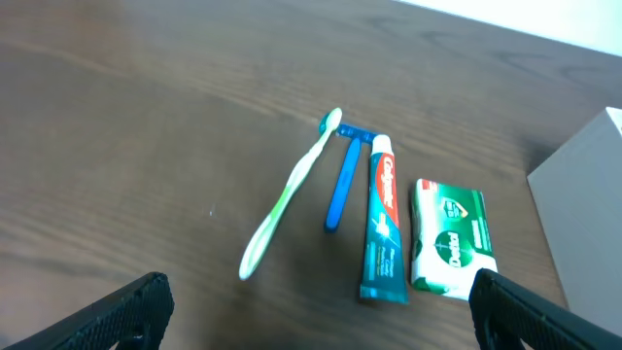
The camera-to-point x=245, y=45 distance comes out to 15.0 inches.
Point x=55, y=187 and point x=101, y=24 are 9.2 inches apart.
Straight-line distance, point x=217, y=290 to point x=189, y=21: 13.4 inches.
